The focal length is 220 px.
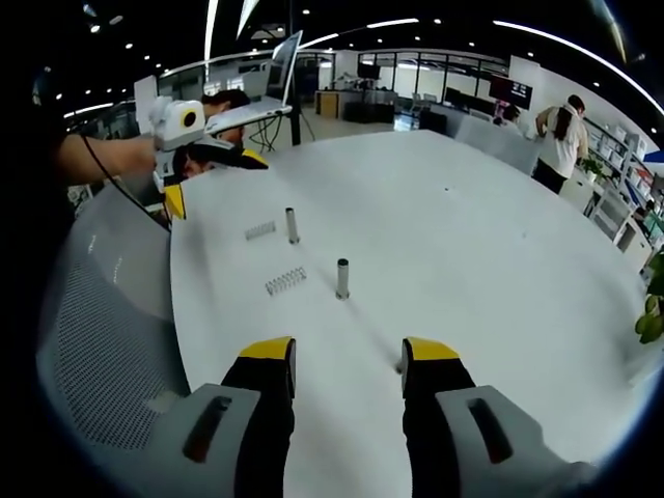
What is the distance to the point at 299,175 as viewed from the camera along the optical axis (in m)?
0.514

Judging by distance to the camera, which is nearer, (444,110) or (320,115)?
(444,110)

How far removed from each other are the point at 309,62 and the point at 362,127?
232.9 cm

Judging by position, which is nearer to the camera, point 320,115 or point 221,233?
point 221,233

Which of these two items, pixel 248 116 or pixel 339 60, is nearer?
pixel 248 116

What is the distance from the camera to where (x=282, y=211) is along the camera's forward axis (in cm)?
39.3

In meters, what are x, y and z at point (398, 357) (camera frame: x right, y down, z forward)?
(0.059, 0.114, 0.199)

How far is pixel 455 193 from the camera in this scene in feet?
1.540

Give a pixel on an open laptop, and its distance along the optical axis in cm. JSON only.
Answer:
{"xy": [272, 78], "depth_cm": 60.6}

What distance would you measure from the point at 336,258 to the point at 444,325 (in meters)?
0.167

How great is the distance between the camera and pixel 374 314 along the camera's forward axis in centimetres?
23.8

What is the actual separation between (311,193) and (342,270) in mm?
264

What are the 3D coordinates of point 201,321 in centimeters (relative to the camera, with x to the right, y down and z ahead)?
(-17.2, 9.3, 22.0)

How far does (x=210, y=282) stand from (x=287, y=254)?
0.399 ft

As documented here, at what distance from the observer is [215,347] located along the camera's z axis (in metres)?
0.197

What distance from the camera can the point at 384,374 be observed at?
0.186m

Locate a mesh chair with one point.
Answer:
(105,332)

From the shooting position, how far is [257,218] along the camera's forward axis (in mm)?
377

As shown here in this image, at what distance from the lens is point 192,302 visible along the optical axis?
238 millimetres
